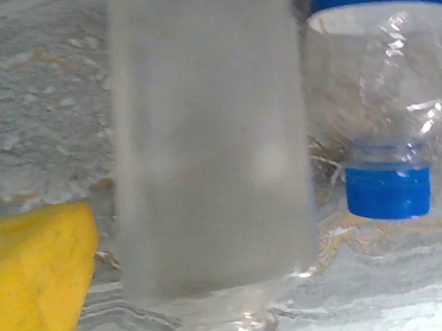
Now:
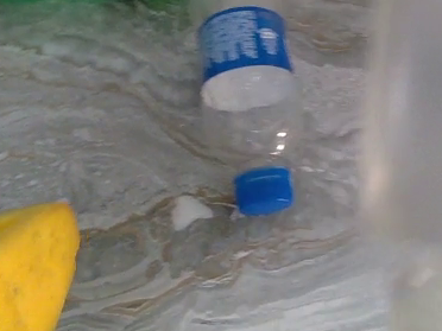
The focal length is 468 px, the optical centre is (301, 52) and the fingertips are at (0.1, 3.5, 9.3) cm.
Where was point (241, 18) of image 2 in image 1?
out of view
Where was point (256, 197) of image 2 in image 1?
[376, 201]
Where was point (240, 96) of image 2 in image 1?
[380, 54]
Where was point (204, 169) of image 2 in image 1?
[300, 109]
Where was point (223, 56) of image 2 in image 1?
out of view
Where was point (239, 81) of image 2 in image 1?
[380, 27]
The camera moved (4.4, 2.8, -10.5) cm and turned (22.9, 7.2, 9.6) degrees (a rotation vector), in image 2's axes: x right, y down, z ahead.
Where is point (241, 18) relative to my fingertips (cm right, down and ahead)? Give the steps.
Same point in image 1: out of view, so can't triangulate
Depth ~ 27.3 cm
Right of the camera = (x - centre x) * depth / focal length = (241 - 301) * 27.3 / 468 = -3.5 cm
Down from the camera = (y - centre y) * depth / focal length = (18 - 52) * 27.3 / 468 = -2.0 cm
Offset = (right, down, depth) - fingertips = (-3.5, -2.0, 27.3) - (0.1, 3.5, 9.3) = (-3.6, -5.5, 18.0) cm
Would the fingertips close on that exact spot? no
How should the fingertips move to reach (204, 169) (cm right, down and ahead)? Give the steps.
Same point in image 1: (300, 109)
Lens distortion: small
Without the rotation = (300, 109) rotated by (-22.9, -7.2, -9.6) degrees = (264, 326)
Shift in y = 326 - 169 = 157 px
Pixels from centre = 326 - 52 = 274 px
Depth = (focal length * move down - pixels from centre * move ahead) / shift = (468 * 2.8 - 274 * (-10.5)) / 157 = (1310.4 - (-2877)) / 157 = 4187.4 / 157 = 26.7 cm
Right of the camera = (x - centre x) * depth / focal length = (204 - 301) * 26.7 / 468 = -5.5 cm
Down from the camera = (y - centre y) * depth / focal length = (169 - 52) * 26.7 / 468 = 6.7 cm
Offset = (right, down, depth) - fingertips = (-5.5, 6.7, 26.7) - (0.1, 3.5, 9.3) = (-5.6, 3.2, 17.4) cm
Would the fingertips close on that exact spot? no
